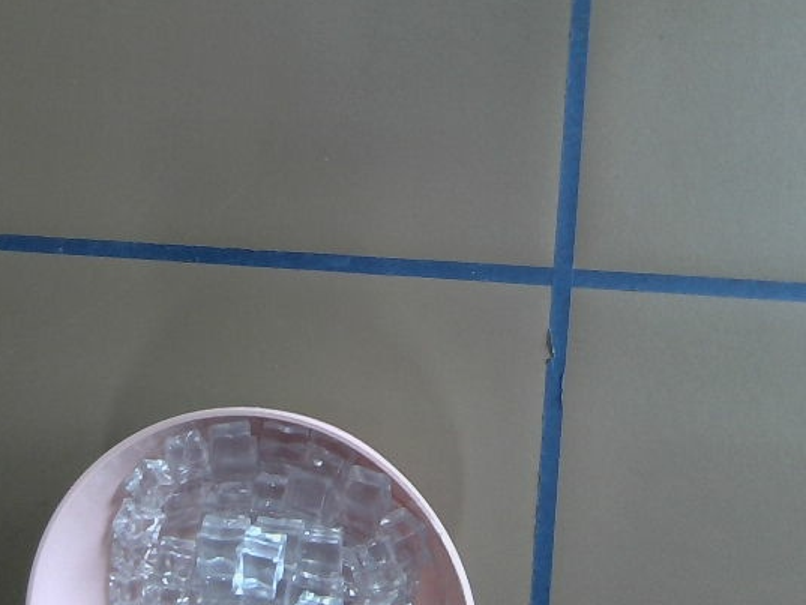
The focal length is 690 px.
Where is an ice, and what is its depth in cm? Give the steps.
Location: (260, 550)
Opposite edges: (255, 595), (265, 533)
Size in the image = √((265 − 255)² + (595 − 533)²) = 63 px
True size ≈ 3.2 cm
Distance = focal length × true size ÷ size in the image = 690 × 3.2 ÷ 63 = 35.0 cm
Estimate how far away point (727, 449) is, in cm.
36.8
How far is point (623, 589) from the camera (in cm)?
37.4
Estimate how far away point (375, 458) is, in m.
0.294
